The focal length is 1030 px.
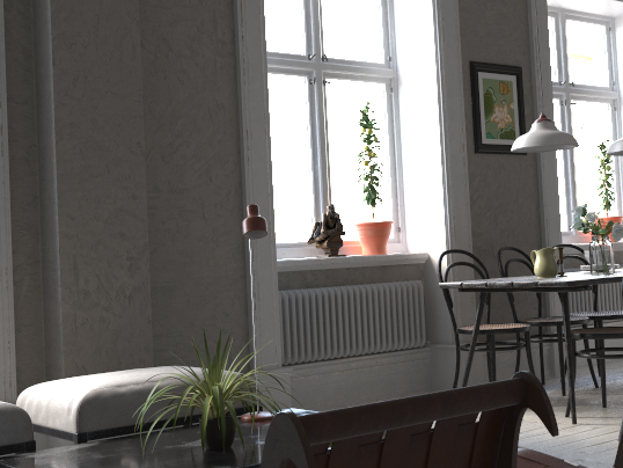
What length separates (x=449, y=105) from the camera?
6599 millimetres

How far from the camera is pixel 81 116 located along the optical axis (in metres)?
4.81

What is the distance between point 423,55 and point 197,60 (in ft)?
5.97

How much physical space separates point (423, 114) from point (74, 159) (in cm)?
268

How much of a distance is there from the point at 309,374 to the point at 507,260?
1711mm

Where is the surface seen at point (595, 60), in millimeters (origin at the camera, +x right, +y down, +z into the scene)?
(3967, -2417, 14205)

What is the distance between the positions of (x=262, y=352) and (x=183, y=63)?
5.28ft

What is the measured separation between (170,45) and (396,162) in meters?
2.04

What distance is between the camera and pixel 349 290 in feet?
20.3

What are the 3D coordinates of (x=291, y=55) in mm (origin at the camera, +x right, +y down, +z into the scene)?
(-126, -1114, 6351)

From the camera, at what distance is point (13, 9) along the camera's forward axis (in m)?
4.83

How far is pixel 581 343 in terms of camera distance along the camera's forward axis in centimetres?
767

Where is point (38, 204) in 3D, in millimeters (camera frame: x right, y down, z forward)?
(-1292, -141, 4869)

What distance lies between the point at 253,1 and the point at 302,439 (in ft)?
15.1

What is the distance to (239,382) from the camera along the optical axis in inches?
136

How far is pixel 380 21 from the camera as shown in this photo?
6.88m

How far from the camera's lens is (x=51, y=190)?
4760 mm

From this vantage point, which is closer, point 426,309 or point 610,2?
point 426,309

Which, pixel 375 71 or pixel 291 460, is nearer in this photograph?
pixel 291 460

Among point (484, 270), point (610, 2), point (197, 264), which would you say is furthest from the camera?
point (610, 2)

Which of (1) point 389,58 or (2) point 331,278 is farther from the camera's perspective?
(1) point 389,58

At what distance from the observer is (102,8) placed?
4.90 m

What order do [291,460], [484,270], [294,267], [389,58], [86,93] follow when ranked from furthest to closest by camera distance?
[389,58] > [484,270] > [294,267] > [86,93] > [291,460]
